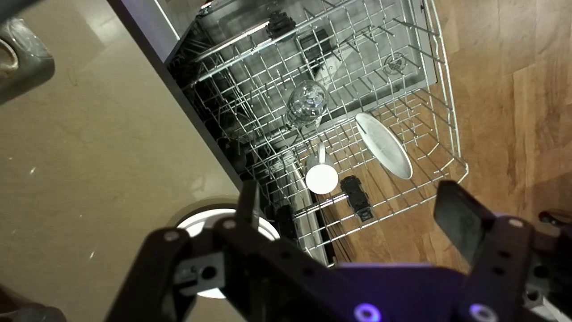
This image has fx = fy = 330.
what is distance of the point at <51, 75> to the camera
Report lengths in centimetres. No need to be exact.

Depth: 41 cm.

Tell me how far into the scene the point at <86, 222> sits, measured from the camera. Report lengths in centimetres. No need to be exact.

I'd estimate 53 cm.

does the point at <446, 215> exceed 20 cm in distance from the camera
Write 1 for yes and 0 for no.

0

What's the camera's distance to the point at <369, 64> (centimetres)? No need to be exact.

That's 79 cm.

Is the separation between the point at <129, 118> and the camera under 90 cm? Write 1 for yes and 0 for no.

1

